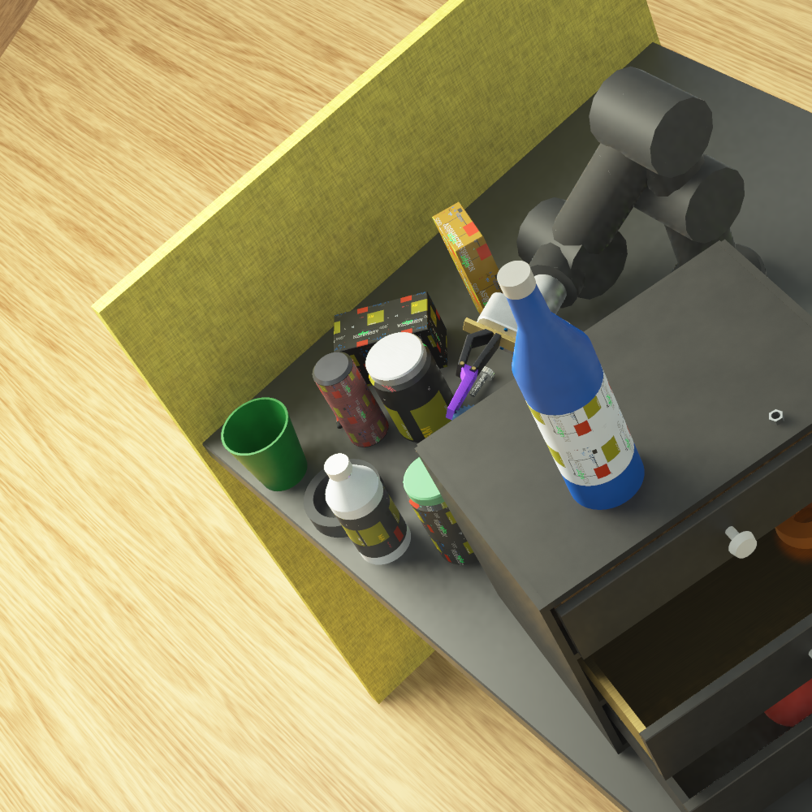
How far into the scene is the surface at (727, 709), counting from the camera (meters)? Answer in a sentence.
The depth is 1.74 metres.

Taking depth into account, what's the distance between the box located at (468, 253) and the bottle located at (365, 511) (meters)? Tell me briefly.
About 0.35 metres.

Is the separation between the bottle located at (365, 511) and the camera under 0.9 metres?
Nope.

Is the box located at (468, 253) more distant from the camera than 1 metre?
Yep.

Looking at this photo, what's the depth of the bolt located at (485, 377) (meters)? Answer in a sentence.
It's roughly 2.30 metres from the lens.

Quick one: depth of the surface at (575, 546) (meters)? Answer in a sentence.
I'd estimate 1.75 metres.

